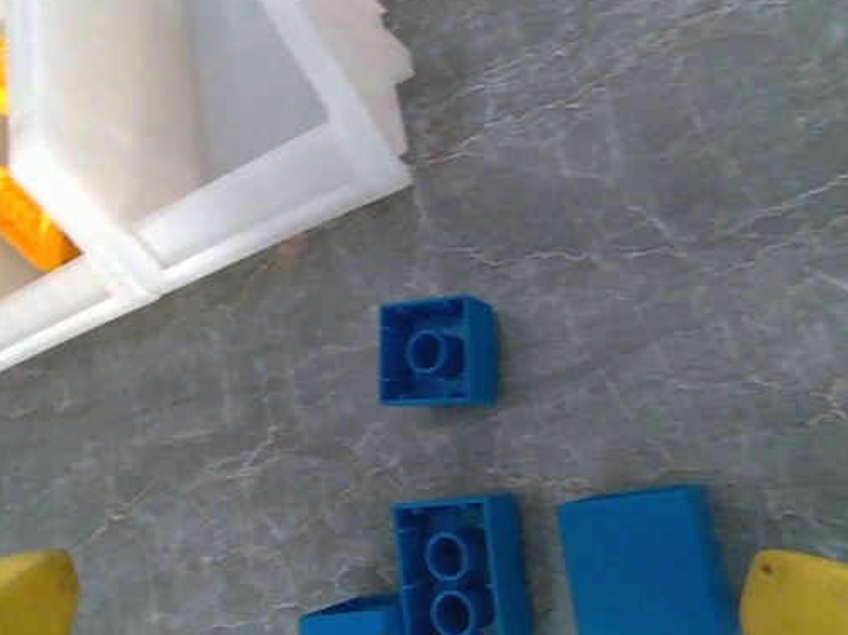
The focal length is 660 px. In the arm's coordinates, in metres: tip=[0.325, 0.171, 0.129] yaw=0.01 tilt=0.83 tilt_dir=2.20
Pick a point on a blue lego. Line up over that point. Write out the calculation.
Blue lego: pixel (652, 598)
Spot straight below the gripper: (592, 533)
Error right in the image ≈ 0.014 m
Error up in the image ≈ -0.014 m
Image right, in the arm's axes = (cos(yaw), sin(yaw)) = (cos(0.01), sin(0.01)) = (1.000, 0.010)
Image up, in the arm's axes = (-sin(yaw), cos(yaw)) = (-0.010, 1.000)
Move = error right × image right + error up × image up = 0.014 × (1.000, 0.010) + (-0.014) × (-0.010, 1.000) = (0.014, -0.014) m
New position = tip + move = (0.325, 0.171) + (0.014, -0.014) = (0.339, 0.157) m
Distance to move = √(0.014² + (-0.014)²) = 0.01980 m
Lined up to begin with (within 0.02 m)? 0.01980 < 0.02, so yes
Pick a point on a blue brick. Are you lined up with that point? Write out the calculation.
Blue brick: pixel (439, 341)
Spot straight below the gripper: (592, 533)
Error right in the image ≈ -0.049 m
Error up in the image ≈ 0.054 m
Image right, in the arm's axes = (cos(yaw), sin(yaw)) = (cos(0.01), sin(0.01)) = (1.000, 0.010)
Image up, in the arm's axes = (-sin(yaw), cos(yaw)) = (-0.010, 1.000)
Move = error right × image right + error up × image up = -0.049 × (1.000, 0.010) + 0.054 × (-0.010, 1.000) = (-0.050, 0.054) m
New position = tip + move = (0.325, 0.171) + (-0.050, 0.054) = (0.275, 0.225) m
Distance to move = √((-0.050)² + 0.054²) = 0.074 m
Lined up (within 0.02 m)? 0.074 ≥ 0.02, so no
